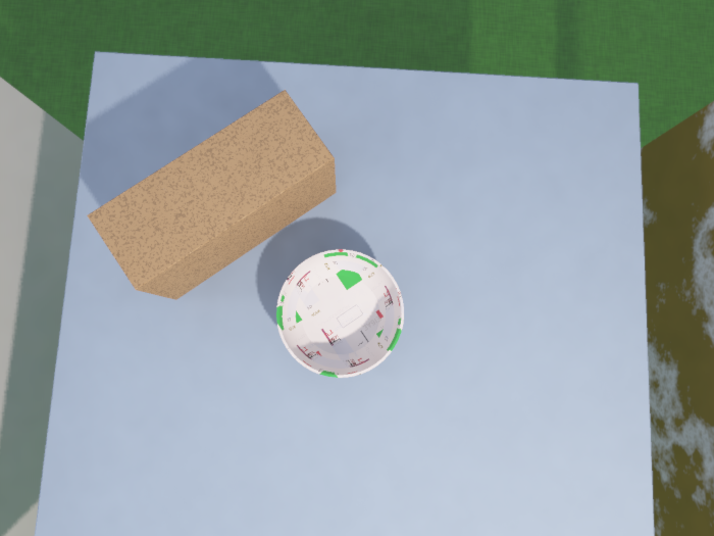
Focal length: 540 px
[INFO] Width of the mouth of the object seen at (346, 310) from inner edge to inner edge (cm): 13.3 cm
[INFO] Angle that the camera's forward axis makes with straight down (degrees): 8 deg
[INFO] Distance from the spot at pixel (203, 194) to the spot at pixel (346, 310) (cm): 21.2 cm
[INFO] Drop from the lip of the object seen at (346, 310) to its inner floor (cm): 4.8 cm
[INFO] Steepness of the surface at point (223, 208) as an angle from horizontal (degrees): 0 deg
